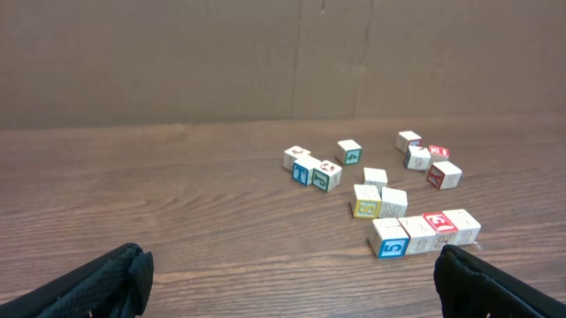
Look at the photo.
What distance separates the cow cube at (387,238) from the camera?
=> 11.8 in
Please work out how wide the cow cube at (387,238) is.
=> 1.6 in
